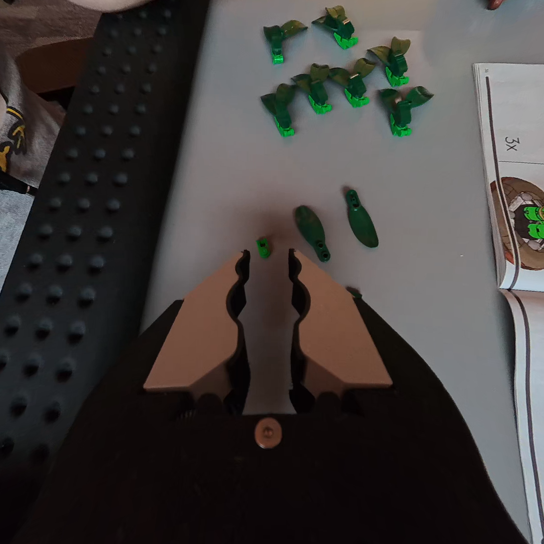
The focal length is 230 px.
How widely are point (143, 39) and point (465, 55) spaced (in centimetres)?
28.2

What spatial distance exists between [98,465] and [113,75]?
272 millimetres

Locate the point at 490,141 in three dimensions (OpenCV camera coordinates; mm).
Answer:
(170, -102, 179)

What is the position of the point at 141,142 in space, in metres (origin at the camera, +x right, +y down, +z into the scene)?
(-0.100, -0.100, 0.178)

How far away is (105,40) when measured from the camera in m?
0.208

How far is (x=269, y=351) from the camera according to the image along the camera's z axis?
15.4cm

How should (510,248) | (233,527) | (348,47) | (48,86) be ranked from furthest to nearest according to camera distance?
(48,86) → (348,47) → (510,248) → (233,527)

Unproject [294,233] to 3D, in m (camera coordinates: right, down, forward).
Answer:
(0.017, -0.029, 0.173)

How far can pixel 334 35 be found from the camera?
0.218 m

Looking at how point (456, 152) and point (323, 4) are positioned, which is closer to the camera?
point (456, 152)

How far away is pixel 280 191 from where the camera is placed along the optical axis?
18.2 centimetres

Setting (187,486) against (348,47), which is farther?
(348,47)

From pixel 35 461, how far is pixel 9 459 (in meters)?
0.016

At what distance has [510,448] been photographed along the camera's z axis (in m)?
0.131

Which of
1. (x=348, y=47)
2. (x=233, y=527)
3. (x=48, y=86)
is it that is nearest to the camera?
(x=233, y=527)

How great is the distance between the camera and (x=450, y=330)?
0.489 ft

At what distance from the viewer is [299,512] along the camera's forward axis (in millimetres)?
40

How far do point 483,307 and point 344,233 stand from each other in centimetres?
10.2

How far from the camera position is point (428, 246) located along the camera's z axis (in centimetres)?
16.3

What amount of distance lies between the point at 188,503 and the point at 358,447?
3.4 centimetres

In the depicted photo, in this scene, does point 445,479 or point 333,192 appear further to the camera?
point 333,192

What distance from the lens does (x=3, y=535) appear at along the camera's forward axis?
4.76 inches

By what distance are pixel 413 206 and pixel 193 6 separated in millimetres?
274
